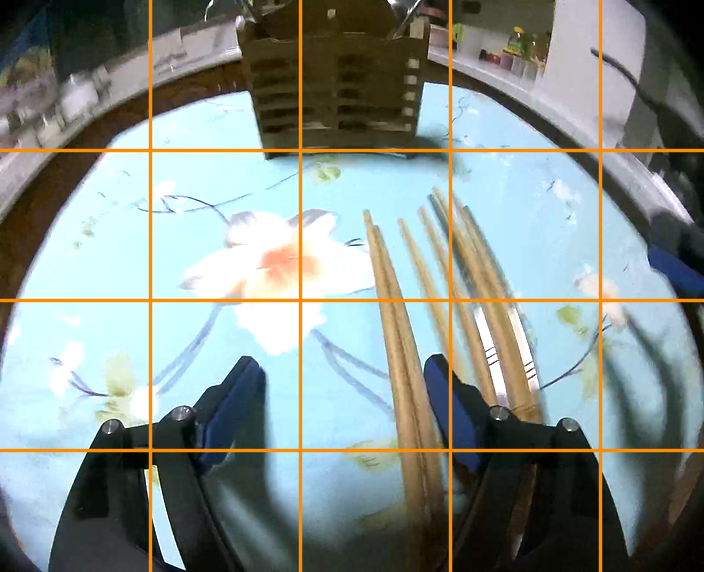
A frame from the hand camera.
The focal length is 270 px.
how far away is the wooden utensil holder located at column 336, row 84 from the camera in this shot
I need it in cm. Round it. 17 centimeters.
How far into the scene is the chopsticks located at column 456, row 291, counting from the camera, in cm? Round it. Roughly 14 centimeters from the viewpoint.
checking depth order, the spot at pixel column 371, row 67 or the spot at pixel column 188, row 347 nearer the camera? The spot at pixel column 188, row 347, it seems.
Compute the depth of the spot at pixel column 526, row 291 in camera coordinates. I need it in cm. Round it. Roughly 14 centimeters.
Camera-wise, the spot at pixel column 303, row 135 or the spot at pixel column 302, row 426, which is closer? The spot at pixel column 302, row 426 is the nearer one.
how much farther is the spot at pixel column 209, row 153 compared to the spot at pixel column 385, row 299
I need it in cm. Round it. 11 centimeters, approximately.
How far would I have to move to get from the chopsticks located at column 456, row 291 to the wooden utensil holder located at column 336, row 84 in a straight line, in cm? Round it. My estimate is 18 centimeters.
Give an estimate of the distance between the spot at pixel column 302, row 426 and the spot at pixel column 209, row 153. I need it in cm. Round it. Somewhere around 28 centimeters.
